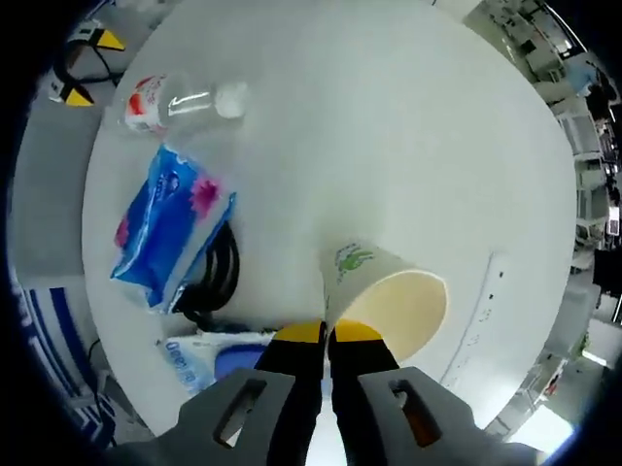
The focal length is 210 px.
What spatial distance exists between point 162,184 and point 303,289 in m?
0.145

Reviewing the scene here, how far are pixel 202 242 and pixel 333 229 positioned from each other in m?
0.108

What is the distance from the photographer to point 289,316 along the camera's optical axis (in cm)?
17.5

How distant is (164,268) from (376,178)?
19.7 centimetres

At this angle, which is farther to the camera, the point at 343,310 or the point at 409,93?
the point at 409,93

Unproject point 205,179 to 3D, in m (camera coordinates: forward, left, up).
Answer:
(0.135, 0.090, 0.036)

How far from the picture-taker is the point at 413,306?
0.376 ft

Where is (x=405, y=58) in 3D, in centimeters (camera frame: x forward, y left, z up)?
(17.3, -10.1, 20.5)

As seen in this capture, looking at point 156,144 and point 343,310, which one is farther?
point 156,144

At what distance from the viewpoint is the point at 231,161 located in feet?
0.530

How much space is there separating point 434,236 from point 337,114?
0.503 ft

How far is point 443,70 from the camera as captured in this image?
18.0cm

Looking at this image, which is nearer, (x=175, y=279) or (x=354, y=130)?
(x=175, y=279)

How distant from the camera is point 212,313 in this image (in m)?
0.166

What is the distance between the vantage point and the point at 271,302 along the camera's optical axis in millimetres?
173

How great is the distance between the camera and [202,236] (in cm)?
13.4

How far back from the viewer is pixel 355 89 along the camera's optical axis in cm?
17.0

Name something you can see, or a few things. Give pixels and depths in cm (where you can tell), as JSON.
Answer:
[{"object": "flat wipes pack", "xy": [209, 361], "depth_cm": 16.4}, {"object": "white table", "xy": [408, 126], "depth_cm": 17.8}, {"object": "black cable", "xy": [216, 282]}, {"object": "paper cup", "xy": [381, 291]}]
